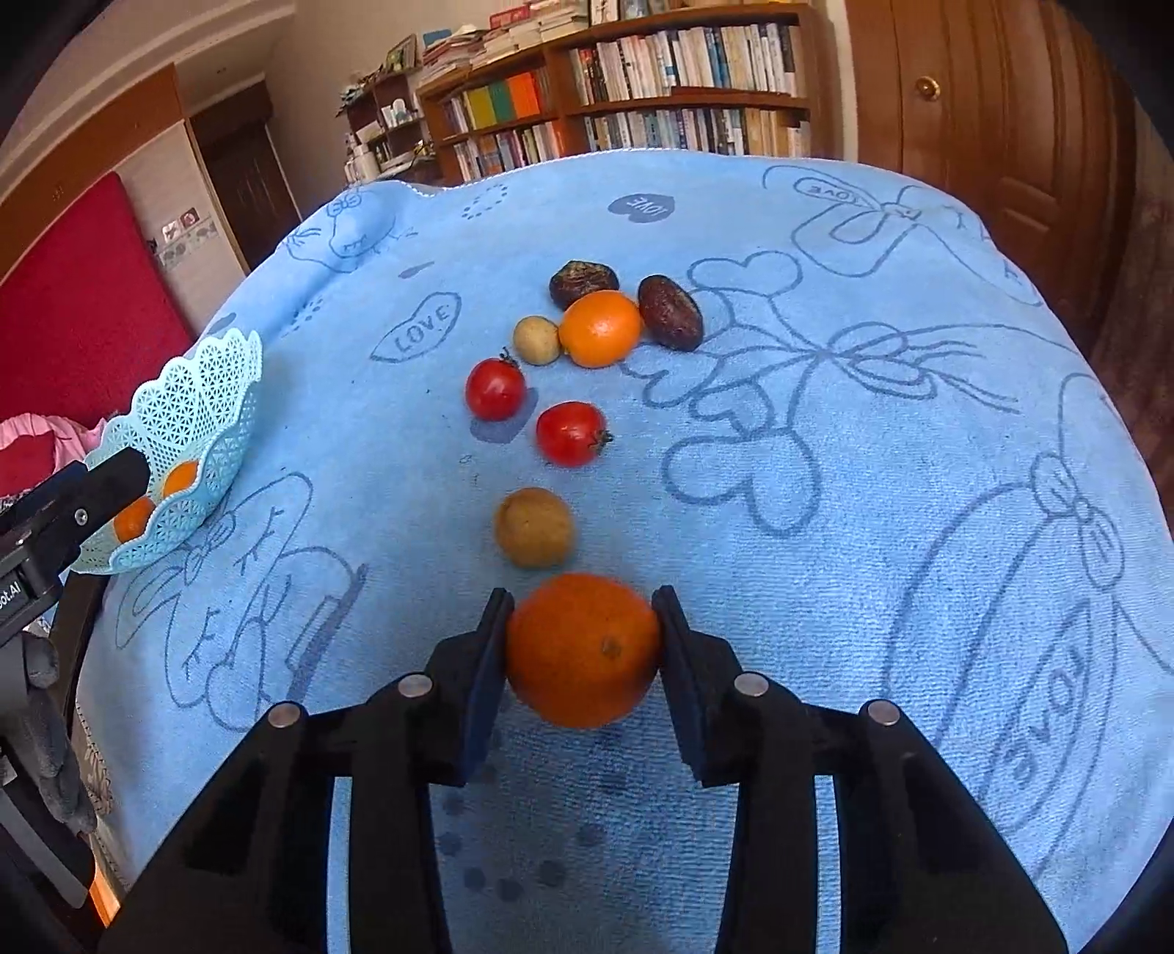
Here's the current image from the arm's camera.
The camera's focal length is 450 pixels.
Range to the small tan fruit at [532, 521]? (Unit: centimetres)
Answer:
14.3 cm.
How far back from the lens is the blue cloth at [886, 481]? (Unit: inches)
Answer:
5.8 in.
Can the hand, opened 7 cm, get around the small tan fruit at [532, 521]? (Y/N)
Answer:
Y.
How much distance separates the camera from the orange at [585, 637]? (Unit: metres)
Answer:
0.095 m.
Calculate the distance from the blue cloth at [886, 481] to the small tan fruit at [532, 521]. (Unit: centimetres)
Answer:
13.4 cm.
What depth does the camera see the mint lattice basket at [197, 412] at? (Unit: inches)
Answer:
10.7 in.
